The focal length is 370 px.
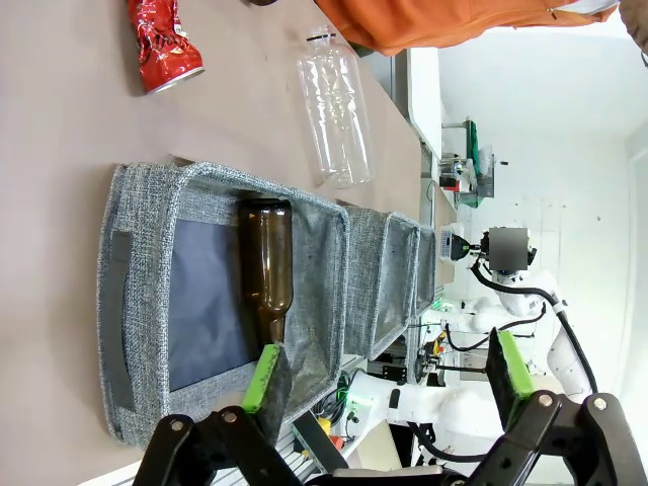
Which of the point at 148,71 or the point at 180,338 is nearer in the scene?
the point at 148,71

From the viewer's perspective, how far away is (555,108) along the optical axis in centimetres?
265.7

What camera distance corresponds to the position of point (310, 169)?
1.705 feet

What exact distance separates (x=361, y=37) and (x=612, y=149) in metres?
3.382

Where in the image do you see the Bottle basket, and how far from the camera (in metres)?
(133, 305), 0.220 metres

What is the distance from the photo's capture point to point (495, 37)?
2.250 meters

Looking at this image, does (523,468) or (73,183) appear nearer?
(523,468)

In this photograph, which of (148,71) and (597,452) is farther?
(148,71)

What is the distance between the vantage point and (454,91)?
2.958m

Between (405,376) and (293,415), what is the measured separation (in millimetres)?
1788

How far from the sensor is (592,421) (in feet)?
0.239

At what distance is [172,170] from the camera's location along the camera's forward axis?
209 mm

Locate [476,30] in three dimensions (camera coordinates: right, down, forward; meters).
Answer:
(0.307, -0.439, 0.606)

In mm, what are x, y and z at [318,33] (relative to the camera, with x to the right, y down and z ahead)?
(-9, -339, 513)

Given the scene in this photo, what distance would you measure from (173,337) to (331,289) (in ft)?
0.697

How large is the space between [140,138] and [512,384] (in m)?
0.296

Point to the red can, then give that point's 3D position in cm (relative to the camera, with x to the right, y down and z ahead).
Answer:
(163, 46), at (-12.2, -15.4, 23.2)

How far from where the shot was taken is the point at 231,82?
35.5cm

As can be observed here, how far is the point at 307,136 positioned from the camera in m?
0.504
